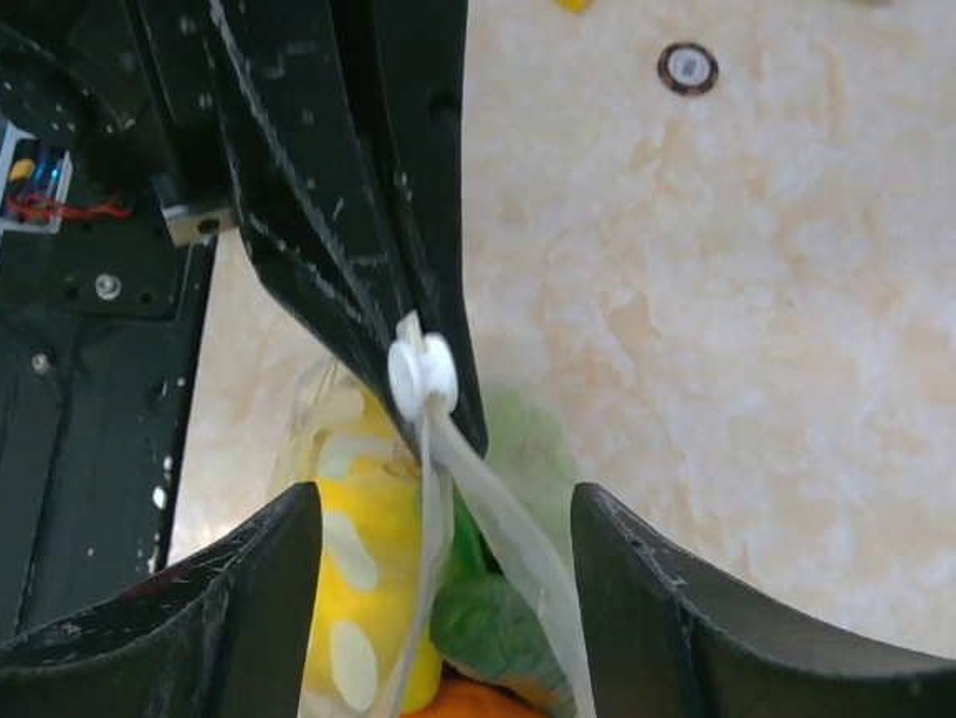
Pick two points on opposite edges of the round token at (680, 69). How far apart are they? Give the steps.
Actual size ≈ 4.0 cm
Endpoints: (657, 69), (718, 69)
Size in pixels = 718 - 657 = 61 px
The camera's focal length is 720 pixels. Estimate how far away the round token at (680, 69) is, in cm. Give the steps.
Depth = focal length × actual size / size in pixels = 720 × 4.0 / 61 = 47.2 cm
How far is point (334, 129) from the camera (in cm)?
13.8
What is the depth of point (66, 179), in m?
0.41
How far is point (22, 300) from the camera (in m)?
0.39
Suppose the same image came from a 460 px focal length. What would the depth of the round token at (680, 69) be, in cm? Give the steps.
Depth = focal length × actual size / size in pixels = 460 × 4.0 / 61 = 30.2 cm
